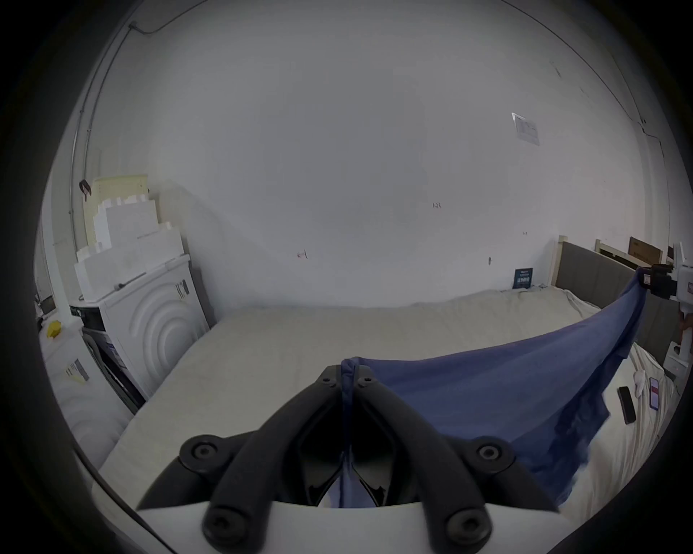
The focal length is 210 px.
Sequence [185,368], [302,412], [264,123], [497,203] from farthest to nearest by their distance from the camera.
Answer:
[497,203] → [264,123] → [185,368] → [302,412]

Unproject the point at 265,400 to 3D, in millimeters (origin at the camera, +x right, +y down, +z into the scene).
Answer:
(-223, 337, 467)

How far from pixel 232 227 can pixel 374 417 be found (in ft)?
3.480

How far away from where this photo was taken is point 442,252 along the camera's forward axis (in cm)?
93.1

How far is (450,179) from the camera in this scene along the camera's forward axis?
0.811 metres

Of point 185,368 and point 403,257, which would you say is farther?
point 403,257

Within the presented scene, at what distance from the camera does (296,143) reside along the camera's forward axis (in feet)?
2.505

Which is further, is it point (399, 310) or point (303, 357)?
point (399, 310)

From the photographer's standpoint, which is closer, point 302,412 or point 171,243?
point 302,412

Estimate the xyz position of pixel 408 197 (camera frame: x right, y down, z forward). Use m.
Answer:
(0.273, -0.358, 0.848)

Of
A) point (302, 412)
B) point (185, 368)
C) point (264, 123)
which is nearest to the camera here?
point (302, 412)

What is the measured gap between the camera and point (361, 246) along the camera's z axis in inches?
36.58

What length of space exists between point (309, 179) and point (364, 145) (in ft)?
0.927

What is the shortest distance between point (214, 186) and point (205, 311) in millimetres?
739

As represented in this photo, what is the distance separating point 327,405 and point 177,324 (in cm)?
101.9

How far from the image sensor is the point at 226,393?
47.5 cm

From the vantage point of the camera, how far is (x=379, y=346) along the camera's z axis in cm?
68.0

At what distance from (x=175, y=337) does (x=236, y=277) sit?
0.445 m

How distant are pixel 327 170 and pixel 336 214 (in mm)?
202

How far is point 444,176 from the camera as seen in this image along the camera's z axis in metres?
0.807

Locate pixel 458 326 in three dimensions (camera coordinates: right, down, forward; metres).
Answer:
(0.445, 0.195, 0.727)

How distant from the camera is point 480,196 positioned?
829 mm

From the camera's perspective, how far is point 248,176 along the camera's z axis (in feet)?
2.670
